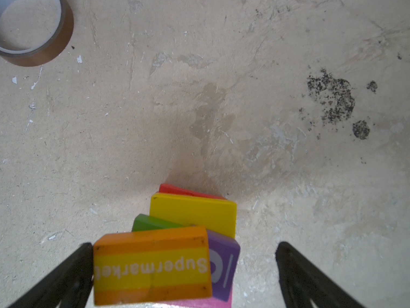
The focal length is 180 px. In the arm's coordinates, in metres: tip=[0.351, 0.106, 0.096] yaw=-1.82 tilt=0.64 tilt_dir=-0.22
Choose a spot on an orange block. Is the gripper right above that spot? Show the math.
Orange block: at (150, 266)
Spot straight below the gripper: (182, 254)
Gap right in the image ≈ -0.013 m
Gap up in the image ≈ 0.000 m
Image right, in the arm's axes = (cos(yaw), sin(yaw)) = (cos(-1.82), sin(-1.82)) = (-0.247, -0.969)
Image up, in the arm's axes = (-sin(yaw), cos(yaw)) = (0.969, -0.247)
Move = gap right · image right + gap up · image up = -0.013 · (-0.247, -0.969) + 0.000 · (0.969, -0.247) = (0.003, 0.013) m
Goal = tip + move = (0.351, 0.106) + (0.003, 0.013) = (0.354, 0.119) m
Distance to move = √(0.003² + 0.013²) = 0.013 m
Lined up (within 0.02 m)? 0.013 < 0.02, so yes
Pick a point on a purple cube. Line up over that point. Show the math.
Purple cube: at (223, 266)
Spot straight below the gripper: (182, 254)
Gap right in the image ≈ 0.023 m
Gap up in the image ≈ -0.009 m
Image right, in the arm's axes = (cos(yaw), sin(yaw)) = (cos(-1.82), sin(-1.82)) = (-0.247, -0.969)
Image up, in the arm's axes = (-sin(yaw), cos(yaw)) = (0.969, -0.247)
Move = gap right · image right + gap up · image up = 0.023 · (-0.247, -0.969) + (-0.009) · (0.969, -0.247) = (-0.014, -0.020) m
Goal = tip + move = (0.351, 0.106) + (-0.014, -0.020) = (0.337, 0.086) m
Distance to move = √((-0.014)² + (-0.020)²) = 0.024 m
Lined up before moving (within 0.02 m)? 0.024 ≥ 0.02, so no
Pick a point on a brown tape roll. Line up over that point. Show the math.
Brown tape roll: at (23, 24)
Spot straight below the gripper: (182, 254)
Gap right in the image ≈ -0.179 m
Gap up in the image ≈ 0.199 m
Image right, in the arm's axes = (cos(yaw), sin(yaw)) = (cos(-1.82), sin(-1.82)) = (-0.247, -0.969)
Image up, in the arm's axes = (-sin(yaw), cos(yaw)) = (0.969, -0.247)
Move = gap right · image right + gap up · image up = -0.179 · (-0.247, -0.969) + 0.199 · (0.969, -0.247) = (0.237, 0.124) m
Goal = tip + move = (0.351, 0.106) + (0.237, 0.124) = (0.588, 0.230) m
Distance to move = √(0.237² + 0.124²) = 0.267 m
Lined up before moving (within 0.02 m)? 0.267 ≥ 0.02, so no
